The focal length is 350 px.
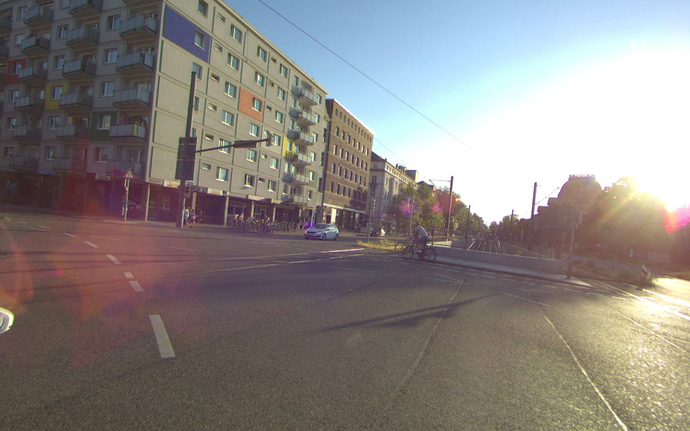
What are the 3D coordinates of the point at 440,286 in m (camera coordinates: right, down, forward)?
(2.47, 1.57, 9.38)

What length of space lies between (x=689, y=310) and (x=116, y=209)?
32.3m

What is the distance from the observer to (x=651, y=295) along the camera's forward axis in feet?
44.9

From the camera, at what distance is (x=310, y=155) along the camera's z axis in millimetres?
53102

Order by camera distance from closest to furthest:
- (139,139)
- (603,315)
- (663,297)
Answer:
1. (603,315)
2. (663,297)
3. (139,139)

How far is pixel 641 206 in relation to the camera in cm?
7453

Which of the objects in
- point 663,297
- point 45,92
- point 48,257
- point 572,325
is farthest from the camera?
point 45,92

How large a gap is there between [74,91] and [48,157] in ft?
24.9

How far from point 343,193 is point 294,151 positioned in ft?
57.0

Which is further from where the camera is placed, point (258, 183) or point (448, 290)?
point (258, 183)

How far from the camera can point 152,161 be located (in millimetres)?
29238

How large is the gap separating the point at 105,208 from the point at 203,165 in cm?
977

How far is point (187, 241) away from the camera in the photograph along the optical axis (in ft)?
45.2

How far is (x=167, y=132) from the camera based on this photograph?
30.3 m

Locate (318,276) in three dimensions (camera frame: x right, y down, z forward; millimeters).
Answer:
(-689, 1196, 8653)

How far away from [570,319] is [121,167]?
103 ft

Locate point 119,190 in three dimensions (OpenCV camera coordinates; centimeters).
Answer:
(-1980, -289, 3087)

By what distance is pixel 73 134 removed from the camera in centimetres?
3305

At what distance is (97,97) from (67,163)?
20.4 feet

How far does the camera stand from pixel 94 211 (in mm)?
32992

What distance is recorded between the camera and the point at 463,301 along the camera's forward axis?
25.4ft

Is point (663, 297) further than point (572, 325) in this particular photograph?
Yes

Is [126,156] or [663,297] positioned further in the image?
[126,156]
